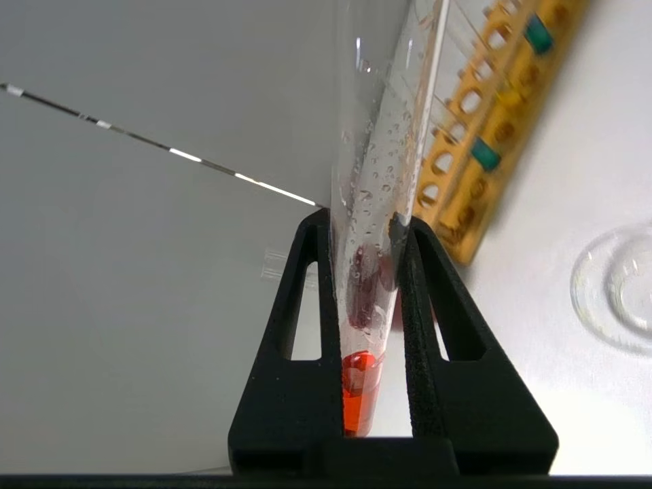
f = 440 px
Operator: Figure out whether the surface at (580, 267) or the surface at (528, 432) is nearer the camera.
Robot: the surface at (528, 432)
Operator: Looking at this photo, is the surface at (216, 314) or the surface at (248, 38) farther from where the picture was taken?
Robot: the surface at (216, 314)
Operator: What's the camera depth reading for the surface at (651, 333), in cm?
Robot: around 32.3 cm
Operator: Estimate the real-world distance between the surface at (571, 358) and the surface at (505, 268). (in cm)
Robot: around 9.5 cm
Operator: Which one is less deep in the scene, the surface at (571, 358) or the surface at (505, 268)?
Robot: the surface at (571, 358)
